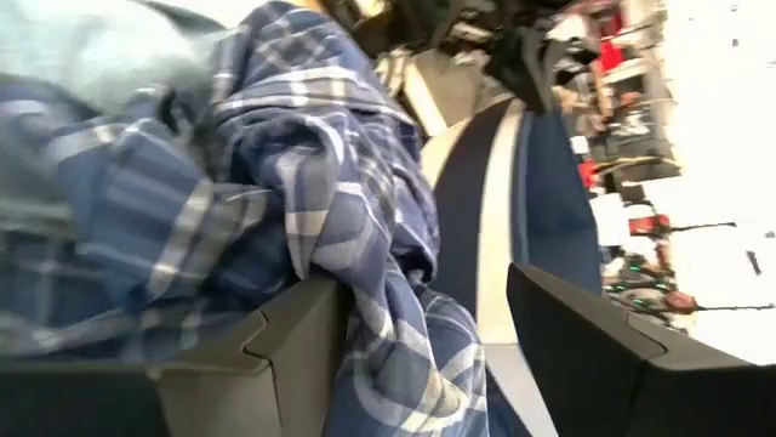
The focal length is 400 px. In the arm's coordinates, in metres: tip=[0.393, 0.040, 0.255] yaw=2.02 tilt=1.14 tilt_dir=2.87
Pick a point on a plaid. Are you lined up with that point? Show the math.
Plaid: at (363, 243)
Going straight down, the gripper lands at: (319, 302)
Gap right in the picture ≈ -0.028 m (as if seen from straight overhead; perspective puts the point's pixel right of the landing spot)
Gap up in the picture ≈ 0.005 m
Picture right, in the arm's axes = (cos(yaw), sin(yaw)) = (cos(2.02), sin(2.02)) = (-0.434, 0.901)
Picture up, in the arm's axes = (-sin(yaw), cos(yaw)) = (-0.901, -0.434)
Move = gap right · picture right + gap up · picture up = -0.028 · (-0.434, 0.901) + 0.005 · (-0.901, -0.434) = (0.008, -0.027) m
New position = tip + move = (0.393, 0.040) + (0.008, -0.027) = (0.401, 0.013) m
Length of the move = √(0.008² + (-0.027)²) = 0.028 m
Lined up (within 0.02 m)? 0.028 ≥ 0.02, so no
